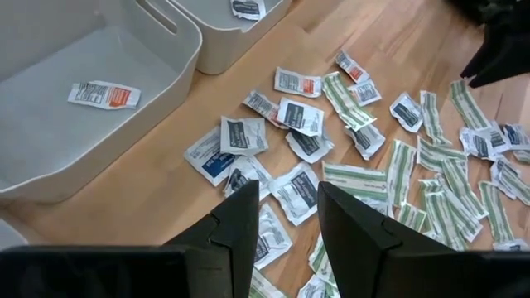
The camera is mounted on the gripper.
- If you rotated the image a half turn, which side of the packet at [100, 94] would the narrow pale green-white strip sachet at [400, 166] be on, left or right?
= left
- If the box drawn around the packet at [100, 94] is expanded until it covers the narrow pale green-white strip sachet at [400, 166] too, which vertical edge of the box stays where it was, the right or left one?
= left
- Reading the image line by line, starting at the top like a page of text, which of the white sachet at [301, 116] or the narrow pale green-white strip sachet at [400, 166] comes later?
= the narrow pale green-white strip sachet
